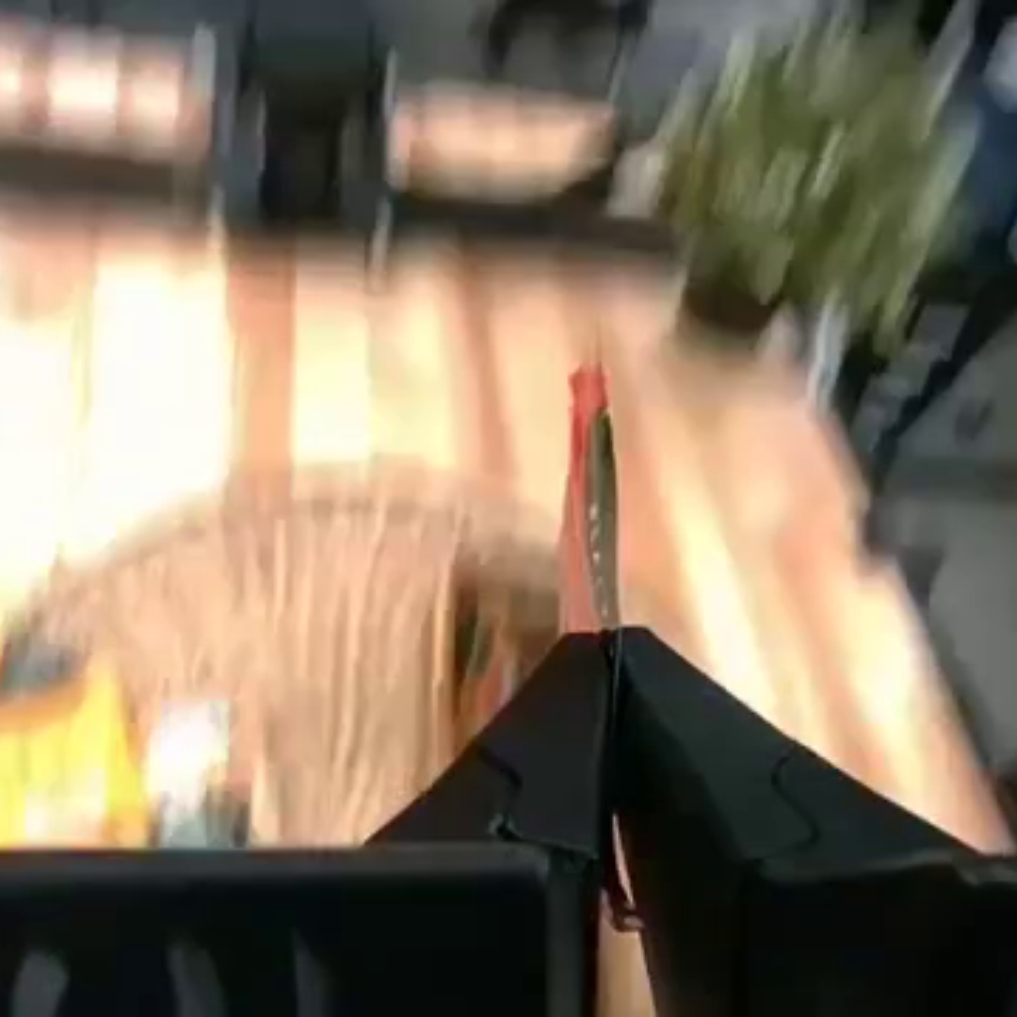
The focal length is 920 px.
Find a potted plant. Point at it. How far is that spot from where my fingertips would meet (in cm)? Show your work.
Where the fingertips would meet: pixel (612, 677), depth ~ 11.0 cm
Potted plant: pixel (815, 153), depth ~ 50.9 cm
Ahead = object depth - fingertip depth = 50.9 - 11.0 = 39.9 cm
Right of the fingertips ~ 15.0 cm
Down from the fingertips ~ -22.2 cm
Distance = sqrt(ahead**2 + right**2 + down**2) = sqrt(39.9**2 + 15.0**2 + (-22.2)**2) = 48.1 cm
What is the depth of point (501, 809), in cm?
6.4
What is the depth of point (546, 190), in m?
0.706
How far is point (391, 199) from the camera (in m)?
0.641
